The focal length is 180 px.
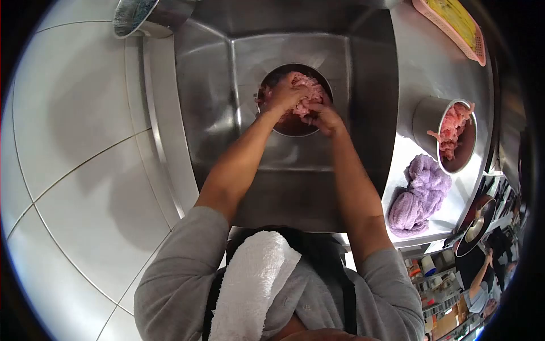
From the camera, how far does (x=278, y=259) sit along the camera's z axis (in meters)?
0.177

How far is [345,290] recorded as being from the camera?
6.88 inches

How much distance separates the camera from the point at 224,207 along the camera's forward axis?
0.315 meters

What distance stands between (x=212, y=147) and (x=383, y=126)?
1.509 feet

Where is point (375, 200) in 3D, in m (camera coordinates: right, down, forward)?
(0.209, 0.055, 0.282)

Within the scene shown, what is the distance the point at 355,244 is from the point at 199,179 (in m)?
0.356

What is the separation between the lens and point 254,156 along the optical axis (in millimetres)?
367

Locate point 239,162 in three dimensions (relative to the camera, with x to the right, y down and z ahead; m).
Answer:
(-0.051, -0.018, 0.345)

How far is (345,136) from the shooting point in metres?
0.349

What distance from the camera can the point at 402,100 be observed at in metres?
0.211

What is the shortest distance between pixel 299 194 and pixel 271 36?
529 millimetres

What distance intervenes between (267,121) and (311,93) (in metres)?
0.148

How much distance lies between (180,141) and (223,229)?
20.4 centimetres

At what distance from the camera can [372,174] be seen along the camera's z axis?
445 mm

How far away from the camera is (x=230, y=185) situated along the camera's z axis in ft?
1.068

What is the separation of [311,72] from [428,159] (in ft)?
1.238

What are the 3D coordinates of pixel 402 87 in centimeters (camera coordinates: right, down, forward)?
(23.4, -14.3, 20.1)

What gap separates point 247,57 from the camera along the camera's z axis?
498 mm
